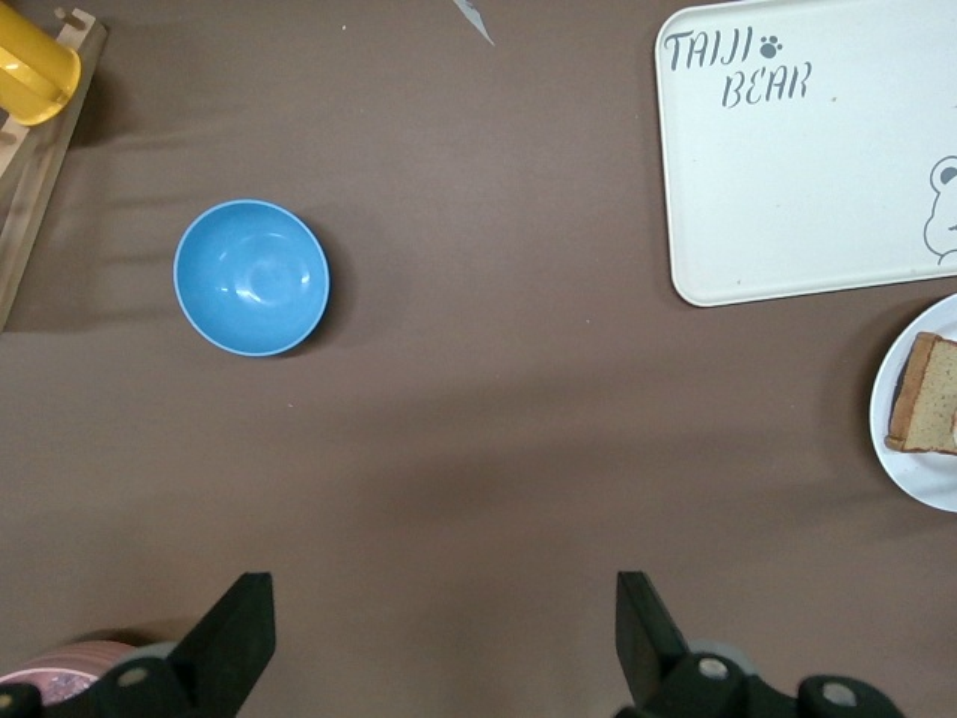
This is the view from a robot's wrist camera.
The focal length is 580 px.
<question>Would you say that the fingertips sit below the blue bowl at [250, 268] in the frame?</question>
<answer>Yes</answer>
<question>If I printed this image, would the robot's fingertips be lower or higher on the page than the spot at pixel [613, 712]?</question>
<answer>Higher</answer>
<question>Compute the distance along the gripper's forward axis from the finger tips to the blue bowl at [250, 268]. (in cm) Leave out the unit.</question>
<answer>38.0</answer>
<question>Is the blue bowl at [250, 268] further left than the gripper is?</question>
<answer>Yes</answer>
